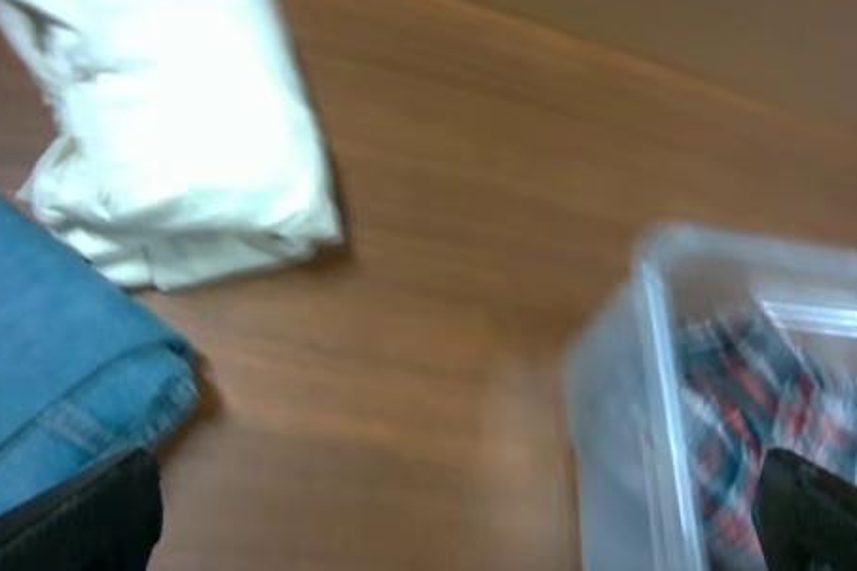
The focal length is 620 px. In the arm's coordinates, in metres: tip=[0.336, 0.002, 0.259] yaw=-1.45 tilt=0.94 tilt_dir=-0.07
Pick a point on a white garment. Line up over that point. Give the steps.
White garment: at (177, 184)
Going straight down, the gripper lands at: (330, 539)
Error right in the image ≈ -0.100 m
Error up in the image ≈ 0.163 m
Image right, in the arm's axes = (cos(yaw), sin(yaw)) = (cos(-1.45), sin(-1.45)) = (0.121, -0.993)
Image up, in the arm's axes = (-sin(yaw), cos(yaw)) = (0.993, 0.121)
Move = error right × image right + error up × image up = -0.100 × (0.121, -0.993) + 0.163 × (0.993, 0.121) = (0.150, 0.119) m
New position = tip + move = (0.336, 0.002) + (0.150, 0.119) = (0.486, 0.121) m
Length of the move = √(0.150² + 0.119²) = 0.191 m
Lined up before the move (within 0.02 m)? 0.191 ≥ 0.02, so no
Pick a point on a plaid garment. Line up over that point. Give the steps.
Plaid garment: at (766, 401)
Going straight down, the gripper lands at: (330, 539)
Error right in the image ≈ 0.229 m
Error up in the image ≈ 0.072 m
Image right, in the arm's axes = (cos(yaw), sin(yaw)) = (cos(-1.45), sin(-1.45)) = (0.121, -0.993)
Image up, in the arm's axes = (-sin(yaw), cos(yaw)) = (0.993, 0.121)
Move = error right × image right + error up × image up = 0.229 × (0.121, -0.993) + 0.072 × (0.993, 0.121) = (0.099, -0.219) m
New position = tip + move = (0.336, 0.002) + (0.099, -0.219) = (0.435, -0.217) m
Length of the move = √(0.099² + (-0.219)²) = 0.240 m
Lined up before the move (within 0.02 m)? 0.240 ≥ 0.02, so no
